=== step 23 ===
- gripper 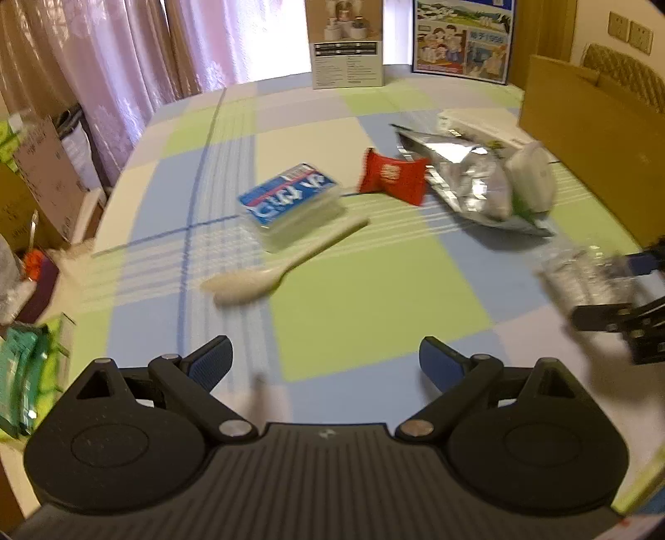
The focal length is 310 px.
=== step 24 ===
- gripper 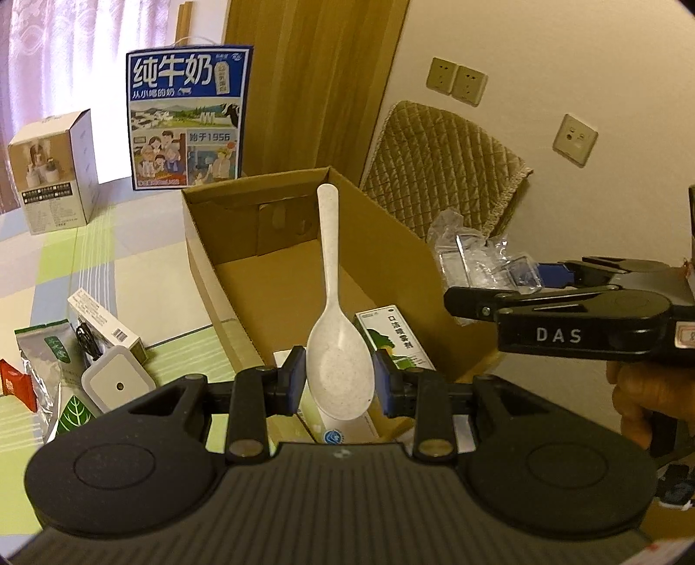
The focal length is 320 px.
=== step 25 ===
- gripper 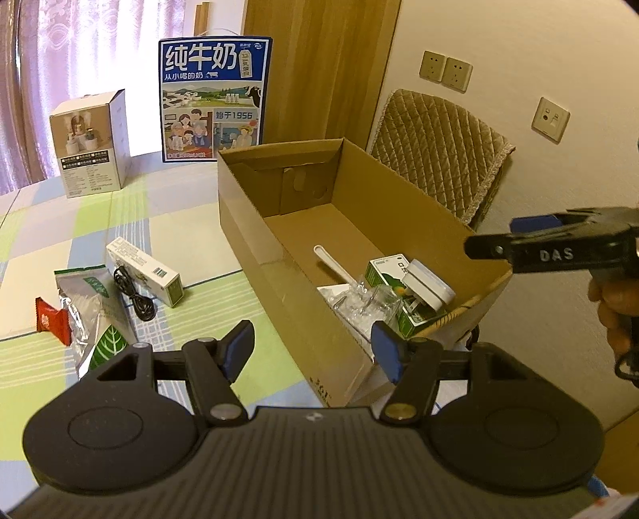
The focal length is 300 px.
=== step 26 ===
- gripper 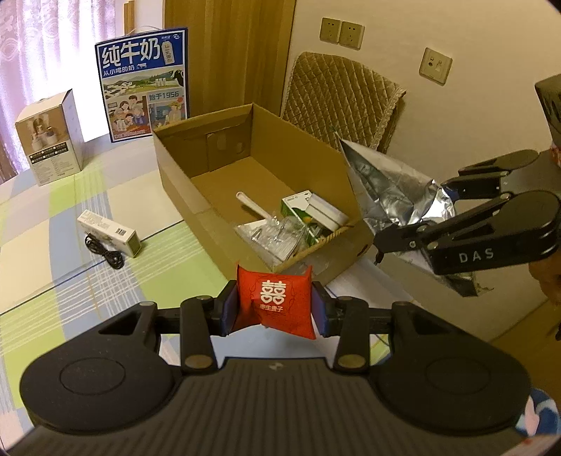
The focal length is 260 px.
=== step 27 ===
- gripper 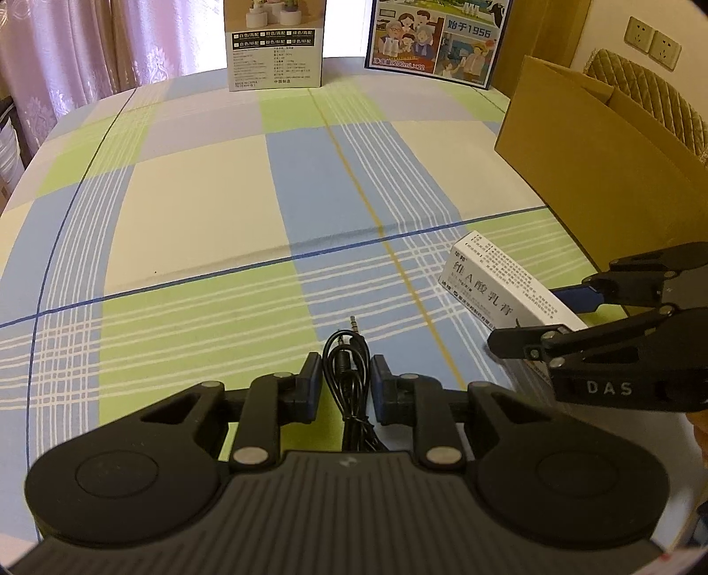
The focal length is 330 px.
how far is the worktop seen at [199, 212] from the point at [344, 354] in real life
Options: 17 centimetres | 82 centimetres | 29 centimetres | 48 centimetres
17 centimetres

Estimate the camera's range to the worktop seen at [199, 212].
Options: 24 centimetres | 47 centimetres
24 centimetres

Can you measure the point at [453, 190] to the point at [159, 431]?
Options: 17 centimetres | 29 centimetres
29 centimetres

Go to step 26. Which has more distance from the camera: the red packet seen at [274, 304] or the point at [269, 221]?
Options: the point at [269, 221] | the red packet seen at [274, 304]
the point at [269, 221]

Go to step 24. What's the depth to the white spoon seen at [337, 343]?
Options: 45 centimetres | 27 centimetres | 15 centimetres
15 centimetres

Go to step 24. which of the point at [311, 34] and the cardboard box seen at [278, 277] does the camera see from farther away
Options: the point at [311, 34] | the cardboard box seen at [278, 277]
the point at [311, 34]

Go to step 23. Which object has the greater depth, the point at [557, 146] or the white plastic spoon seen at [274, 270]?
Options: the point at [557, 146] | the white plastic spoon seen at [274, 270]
the point at [557, 146]

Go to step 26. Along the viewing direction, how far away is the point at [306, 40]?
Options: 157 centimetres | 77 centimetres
77 centimetres

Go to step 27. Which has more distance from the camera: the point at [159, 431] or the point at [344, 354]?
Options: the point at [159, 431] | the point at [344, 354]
the point at [344, 354]

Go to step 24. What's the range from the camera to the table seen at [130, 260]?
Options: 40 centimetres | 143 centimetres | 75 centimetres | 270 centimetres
40 centimetres

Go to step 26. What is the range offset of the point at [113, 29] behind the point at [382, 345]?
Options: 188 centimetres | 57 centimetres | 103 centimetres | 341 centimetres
57 centimetres

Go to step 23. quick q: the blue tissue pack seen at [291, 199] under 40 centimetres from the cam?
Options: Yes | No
Yes

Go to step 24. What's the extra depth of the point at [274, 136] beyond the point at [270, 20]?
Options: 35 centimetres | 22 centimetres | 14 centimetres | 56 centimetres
22 centimetres

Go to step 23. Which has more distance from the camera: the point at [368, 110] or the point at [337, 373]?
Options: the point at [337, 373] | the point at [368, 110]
the point at [368, 110]

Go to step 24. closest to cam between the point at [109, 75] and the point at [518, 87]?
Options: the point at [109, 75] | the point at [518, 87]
the point at [518, 87]

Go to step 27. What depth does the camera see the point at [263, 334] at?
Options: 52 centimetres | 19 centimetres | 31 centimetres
19 centimetres

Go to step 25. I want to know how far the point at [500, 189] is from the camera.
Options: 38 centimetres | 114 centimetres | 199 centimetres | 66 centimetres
66 centimetres

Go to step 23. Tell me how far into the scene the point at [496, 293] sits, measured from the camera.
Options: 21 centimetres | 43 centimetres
21 centimetres

